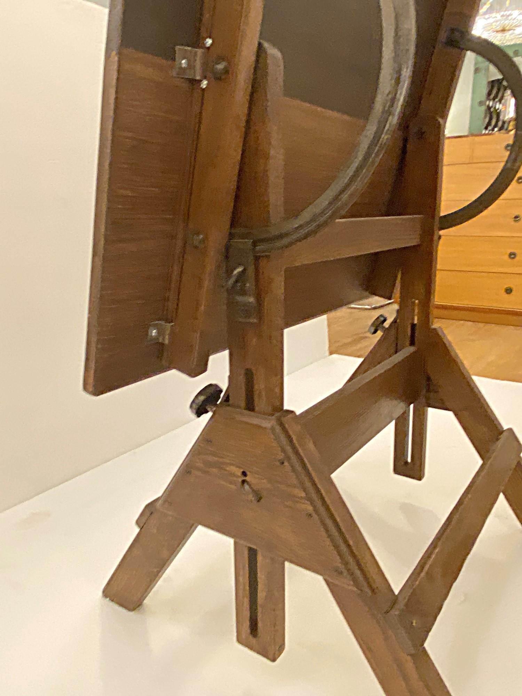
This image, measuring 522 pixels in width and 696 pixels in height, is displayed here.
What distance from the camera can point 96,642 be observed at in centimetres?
87

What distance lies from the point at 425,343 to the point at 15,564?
862 millimetres

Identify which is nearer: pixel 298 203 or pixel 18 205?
pixel 298 203

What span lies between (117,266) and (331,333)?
88.6 inches

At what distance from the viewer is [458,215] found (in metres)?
1.03

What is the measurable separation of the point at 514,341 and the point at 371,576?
7.31ft

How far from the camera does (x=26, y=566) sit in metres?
1.06

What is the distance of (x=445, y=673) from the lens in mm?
811

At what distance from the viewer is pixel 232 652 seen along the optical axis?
0.85 metres

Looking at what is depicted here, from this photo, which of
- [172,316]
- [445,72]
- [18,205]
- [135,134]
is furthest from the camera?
[18,205]

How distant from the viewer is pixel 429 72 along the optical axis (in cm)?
98

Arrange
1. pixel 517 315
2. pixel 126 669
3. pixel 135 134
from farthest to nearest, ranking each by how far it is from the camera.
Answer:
pixel 517 315
pixel 126 669
pixel 135 134

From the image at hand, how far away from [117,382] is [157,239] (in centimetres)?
17

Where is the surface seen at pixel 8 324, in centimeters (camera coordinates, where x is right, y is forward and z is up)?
(-52, 120, 5)

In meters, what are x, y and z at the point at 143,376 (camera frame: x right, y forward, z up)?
(-0.14, 0.70, -0.03)

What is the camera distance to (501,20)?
322 cm

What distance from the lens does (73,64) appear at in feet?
3.97

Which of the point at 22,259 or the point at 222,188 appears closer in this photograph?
the point at 222,188

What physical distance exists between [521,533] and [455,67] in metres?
0.87

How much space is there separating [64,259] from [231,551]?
2.34ft

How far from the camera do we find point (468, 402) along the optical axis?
3.52 ft

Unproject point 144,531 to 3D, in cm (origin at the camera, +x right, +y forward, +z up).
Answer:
(-17, 85, -27)

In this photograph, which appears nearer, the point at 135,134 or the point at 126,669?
the point at 135,134
